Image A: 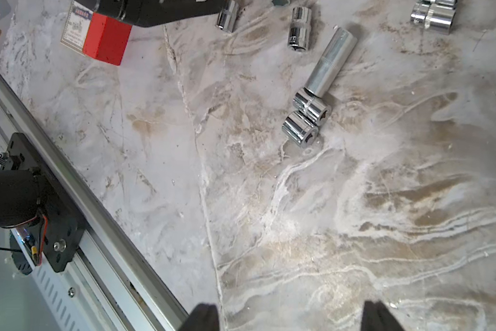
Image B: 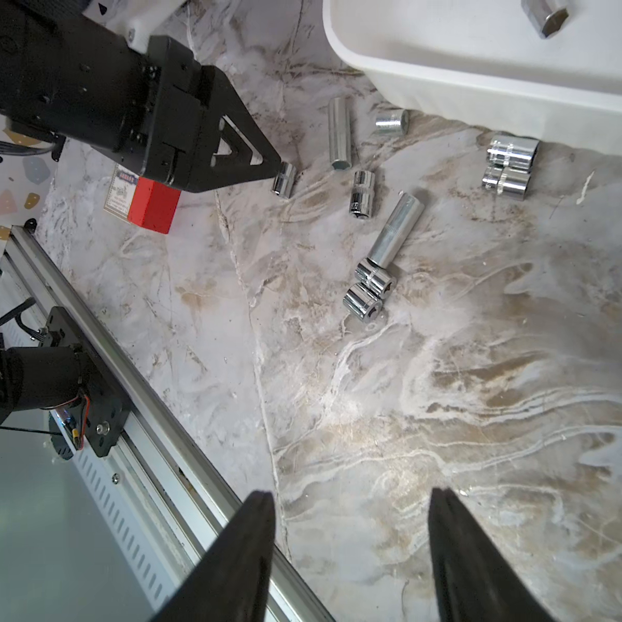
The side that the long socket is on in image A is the right.
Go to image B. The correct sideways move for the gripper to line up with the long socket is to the right.
